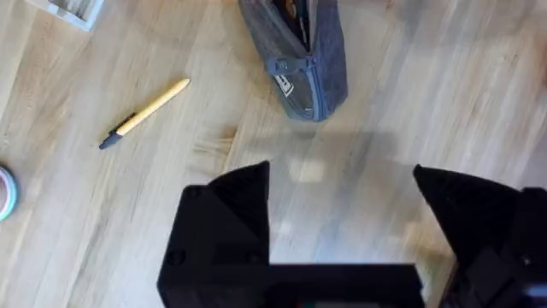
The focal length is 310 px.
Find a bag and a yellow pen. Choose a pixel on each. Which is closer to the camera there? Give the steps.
Bag: pixel (295, 28), depth ≈ 31.3 cm
Yellow pen: pixel (133, 120), depth ≈ 40.0 cm
Comparison: 31.3 < 40.0
Answer: bag
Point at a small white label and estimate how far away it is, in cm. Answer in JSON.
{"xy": [285, 85], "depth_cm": 33.6}
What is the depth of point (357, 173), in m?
0.369
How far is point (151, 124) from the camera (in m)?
0.404
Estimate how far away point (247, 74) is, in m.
0.389
